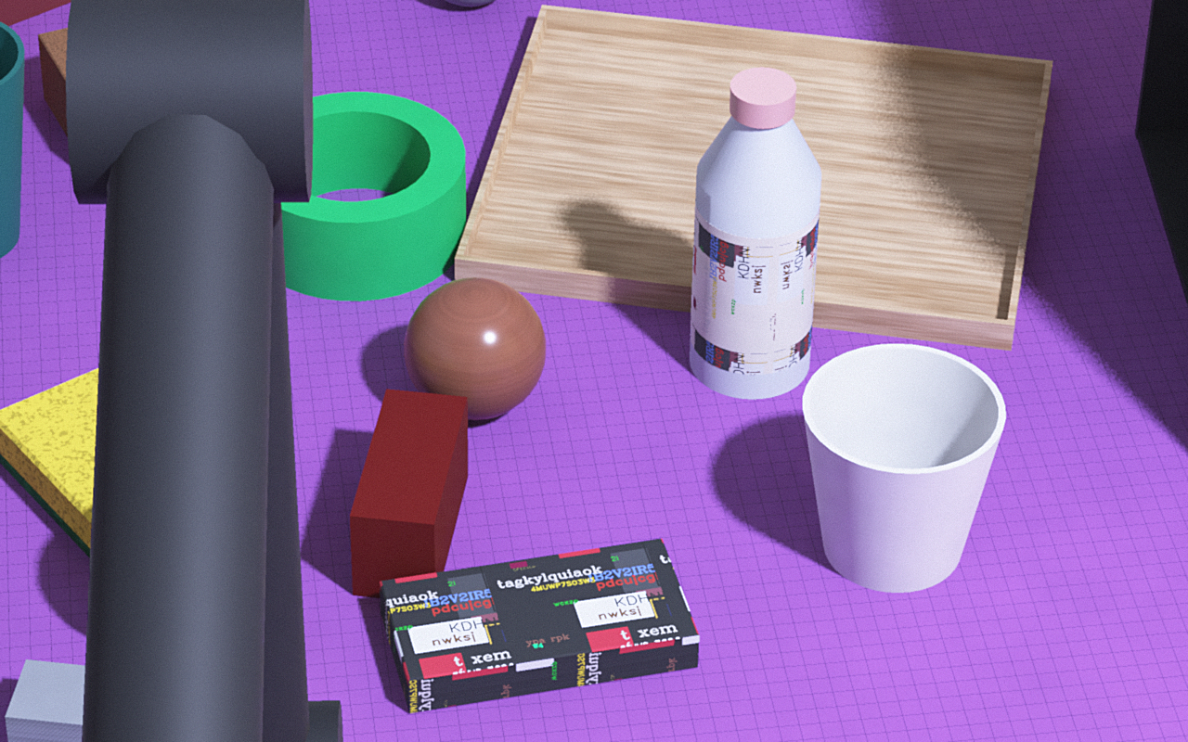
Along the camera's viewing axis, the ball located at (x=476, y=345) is 1.70 m out.
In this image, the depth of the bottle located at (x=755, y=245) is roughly 1.70 m.
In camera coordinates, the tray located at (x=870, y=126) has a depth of 1.93 m.
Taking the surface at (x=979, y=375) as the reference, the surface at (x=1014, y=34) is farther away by 0.36 m.
